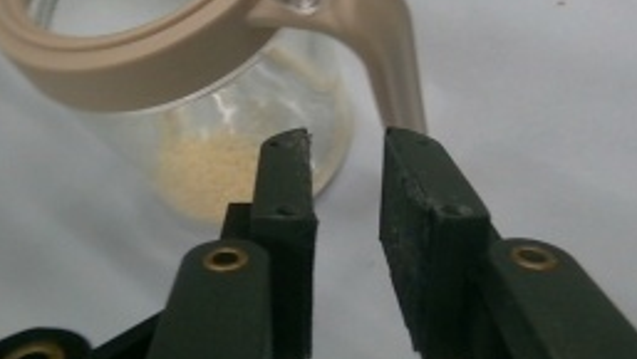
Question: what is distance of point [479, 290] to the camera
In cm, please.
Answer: About 7.6cm

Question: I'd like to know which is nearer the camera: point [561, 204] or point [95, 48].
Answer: Point [95, 48]

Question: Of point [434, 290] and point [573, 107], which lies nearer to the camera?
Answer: Point [434, 290]

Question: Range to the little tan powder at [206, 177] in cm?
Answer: About 19.8cm

